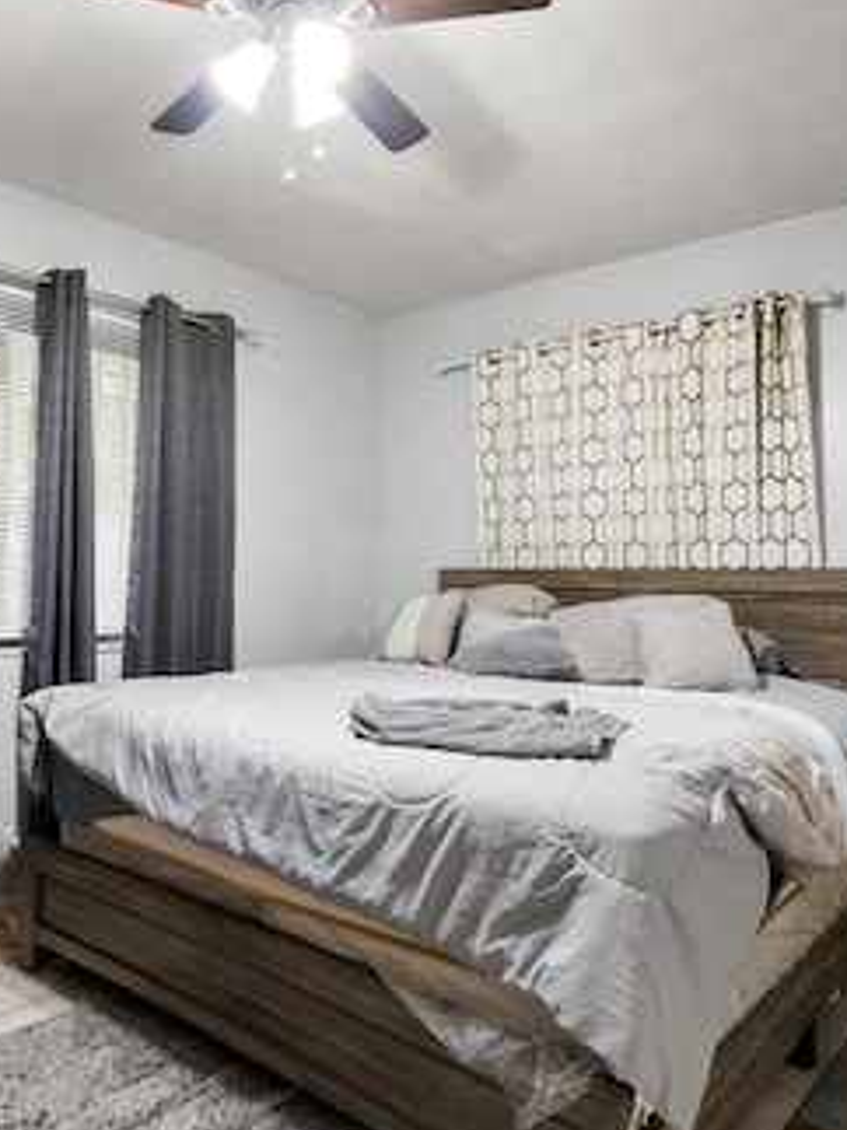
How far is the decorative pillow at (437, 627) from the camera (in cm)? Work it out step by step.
Endpoints: (449, 590), (428, 665)
Physical size ≈ 30.9 cm
Apparent size = √((449 - 428)² + (665 - 590)²) = 78 px
Focal length ≈ 890 px
Distance = focal length · physical size / apparent size = 890 · 30.9 / 78 = 352.6 cm
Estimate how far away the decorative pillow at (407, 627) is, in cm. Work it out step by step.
Endpoints: (417, 595), (395, 662)
Physical size ≈ 28.9 cm
Apparent size = √((417 - 395)² + (662 - 595)²) = 71 px
Distance = focal length · physical size / apparent size = 890 · 28.9 / 71 = 362.3 cm
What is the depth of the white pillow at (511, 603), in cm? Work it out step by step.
Endpoints: (465, 596), (557, 602)
Physical size ≈ 36.8 cm
Apparent size = √((557 - 465)² + (602 - 596)²) = 92 px
Distance = focal length · physical size / apparent size = 890 · 36.8 / 92 = 356.0 cm
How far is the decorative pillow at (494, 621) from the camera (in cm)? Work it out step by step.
Endpoints: (455, 654), (545, 613)
Physical size ≈ 36.8 cm
Apparent size = √((545 - 455)² + (654 - 613)²) = 99 px
Distance = focal length · physical size / apparent size = 890 · 36.8 / 99 = 330.8 cm
